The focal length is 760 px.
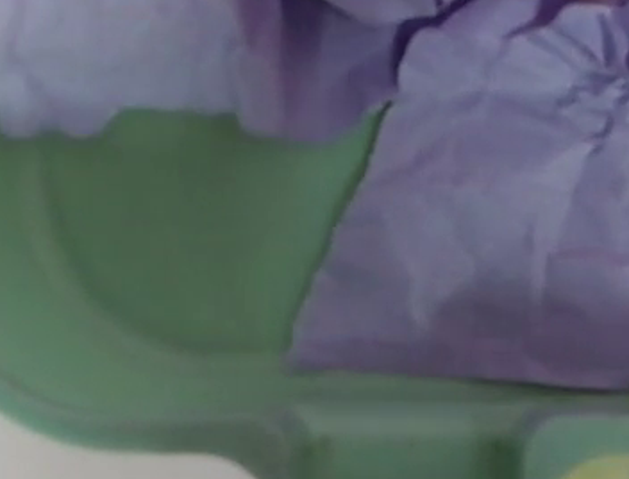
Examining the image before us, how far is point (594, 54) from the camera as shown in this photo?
0.088 meters

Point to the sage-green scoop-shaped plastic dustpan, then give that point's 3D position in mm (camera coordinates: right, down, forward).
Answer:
(134, 285), at (-26, 6, 108)

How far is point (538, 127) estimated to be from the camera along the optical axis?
9.2 centimetres

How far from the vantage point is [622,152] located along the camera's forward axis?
0.089 metres

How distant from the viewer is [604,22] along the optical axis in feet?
0.284

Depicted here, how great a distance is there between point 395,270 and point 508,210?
0.055ft

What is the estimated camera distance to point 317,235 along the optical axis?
0.104 m

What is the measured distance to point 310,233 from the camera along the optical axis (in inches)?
4.11

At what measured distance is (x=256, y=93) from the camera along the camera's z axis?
9.7 centimetres

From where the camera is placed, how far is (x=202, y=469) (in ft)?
1.321

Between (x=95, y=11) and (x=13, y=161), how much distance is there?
0.028 m

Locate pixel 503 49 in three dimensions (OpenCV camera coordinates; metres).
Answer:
(0.023, -0.025, 0.092)

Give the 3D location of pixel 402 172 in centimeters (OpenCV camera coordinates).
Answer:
(1.1, -0.9, 9.8)

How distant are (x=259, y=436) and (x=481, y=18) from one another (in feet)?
0.193

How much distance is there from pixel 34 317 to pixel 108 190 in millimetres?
22
